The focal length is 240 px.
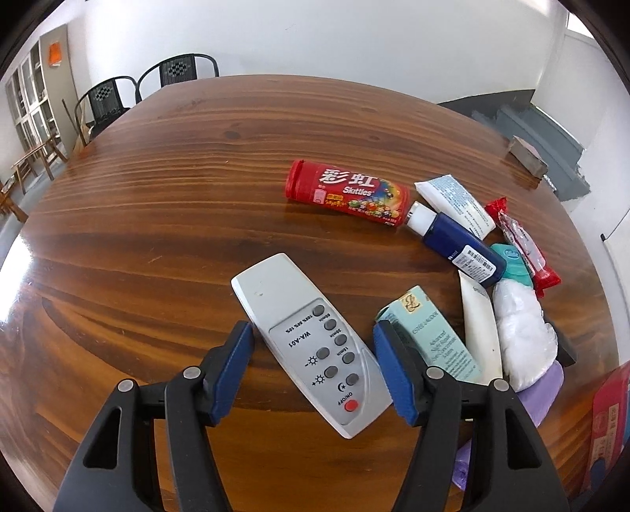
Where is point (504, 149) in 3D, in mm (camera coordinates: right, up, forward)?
(450, 266, 381)

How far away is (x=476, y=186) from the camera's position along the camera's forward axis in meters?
0.243

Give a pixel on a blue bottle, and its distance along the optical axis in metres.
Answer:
(457,244), 0.149 metres

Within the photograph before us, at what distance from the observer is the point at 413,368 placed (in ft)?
0.254

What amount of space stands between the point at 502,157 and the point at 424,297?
0.453 meters

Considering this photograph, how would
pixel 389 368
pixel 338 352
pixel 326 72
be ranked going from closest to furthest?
pixel 389 368
pixel 338 352
pixel 326 72

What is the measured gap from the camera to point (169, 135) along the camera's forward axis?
247 millimetres

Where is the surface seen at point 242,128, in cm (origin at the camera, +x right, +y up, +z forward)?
(-8.4, 16.5, 25.6)

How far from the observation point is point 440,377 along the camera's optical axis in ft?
0.228

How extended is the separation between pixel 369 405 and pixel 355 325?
0.048 m

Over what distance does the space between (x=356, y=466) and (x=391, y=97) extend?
578 millimetres

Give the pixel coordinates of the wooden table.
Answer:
(158,236)

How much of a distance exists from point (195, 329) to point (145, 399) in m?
0.064

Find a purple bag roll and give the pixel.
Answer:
(540, 398)

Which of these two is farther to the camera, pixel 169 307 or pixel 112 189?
pixel 112 189

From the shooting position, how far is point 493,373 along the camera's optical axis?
98mm

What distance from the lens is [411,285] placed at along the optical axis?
153 millimetres

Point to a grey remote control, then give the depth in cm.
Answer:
(309,343), 11.3 cm

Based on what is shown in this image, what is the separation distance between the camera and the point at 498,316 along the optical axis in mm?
126

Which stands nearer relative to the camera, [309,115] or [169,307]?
[169,307]

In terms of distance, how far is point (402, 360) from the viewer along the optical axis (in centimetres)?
8.2
